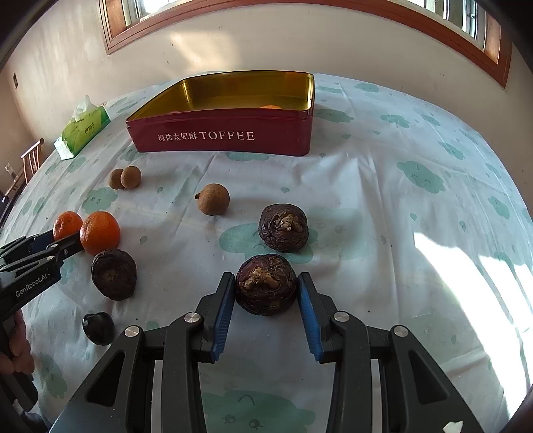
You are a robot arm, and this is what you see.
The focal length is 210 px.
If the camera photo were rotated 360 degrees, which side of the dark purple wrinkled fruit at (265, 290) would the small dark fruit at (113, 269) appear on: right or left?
left

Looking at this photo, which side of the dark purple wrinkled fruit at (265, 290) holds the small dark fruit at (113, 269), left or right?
left

